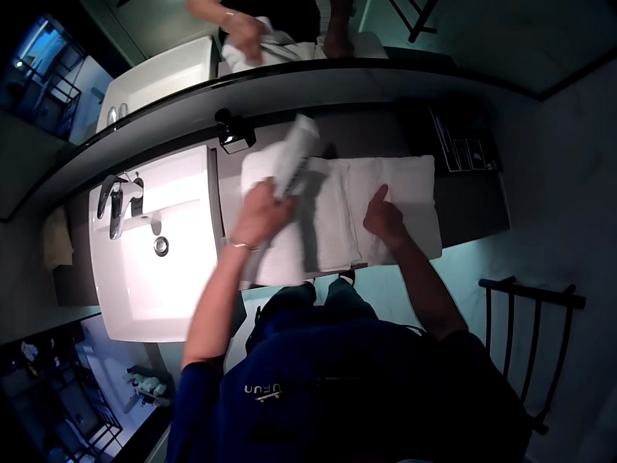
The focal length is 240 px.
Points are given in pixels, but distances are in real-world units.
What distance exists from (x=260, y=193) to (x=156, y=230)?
1.570 feet

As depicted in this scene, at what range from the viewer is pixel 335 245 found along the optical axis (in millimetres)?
534

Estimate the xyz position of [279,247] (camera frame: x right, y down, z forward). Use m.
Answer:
(-0.047, 0.025, 0.383)

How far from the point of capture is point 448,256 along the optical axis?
1005 mm

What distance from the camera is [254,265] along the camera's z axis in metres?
0.397

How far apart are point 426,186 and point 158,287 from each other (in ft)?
2.701

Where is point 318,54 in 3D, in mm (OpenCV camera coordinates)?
(18, -537, 573)

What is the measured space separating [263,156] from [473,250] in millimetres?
916

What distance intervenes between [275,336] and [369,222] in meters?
0.300

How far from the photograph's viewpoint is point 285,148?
36.0 cm

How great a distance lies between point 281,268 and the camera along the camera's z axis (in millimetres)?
393

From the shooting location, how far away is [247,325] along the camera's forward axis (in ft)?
1.895

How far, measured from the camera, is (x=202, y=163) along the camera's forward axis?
1.702 feet

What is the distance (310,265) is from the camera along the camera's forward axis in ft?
1.742

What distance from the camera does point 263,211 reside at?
0.337 meters

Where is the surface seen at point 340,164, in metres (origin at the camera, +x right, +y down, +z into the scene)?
(0.073, -0.159, 0.545)

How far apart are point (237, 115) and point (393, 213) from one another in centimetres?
42.9
